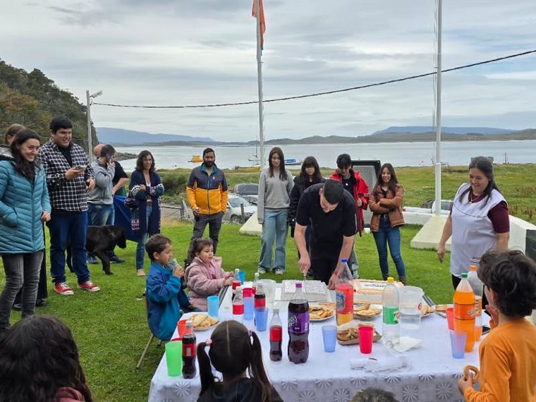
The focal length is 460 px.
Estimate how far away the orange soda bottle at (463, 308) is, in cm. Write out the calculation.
Edges: (466, 274), (465, 351)
True size ~ 38.3 cm
Apparent size = sqrt((466 - 465)**2 + (351 - 274)**2) = 77 px
Distance from the camera = focal length * true size / apparent size = 460 * 38.3 / 77 = 228.8 cm
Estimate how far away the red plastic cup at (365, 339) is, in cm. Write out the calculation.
Edges: (366, 324), (366, 354)
True size ~ 14.7 cm
Apparent size = 354 - 324 = 30 px
Distance from the camera = focal length * true size / apparent size = 460 * 14.7 / 30 = 225.4 cm
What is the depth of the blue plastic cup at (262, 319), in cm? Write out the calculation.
Edges: (261, 308), (261, 331)
True size ~ 13.3 cm
Apparent size = 331 - 308 = 23 px
Distance from the camera = focal length * true size / apparent size = 460 * 13.3 / 23 = 266.0 cm
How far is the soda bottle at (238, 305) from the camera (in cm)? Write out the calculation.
Edges: (238, 286), (238, 320)
True size ~ 20.7 cm
Apparent size = 320 - 286 = 34 px
Distance from the camera = focal length * true size / apparent size = 460 * 20.7 / 34 = 280.1 cm
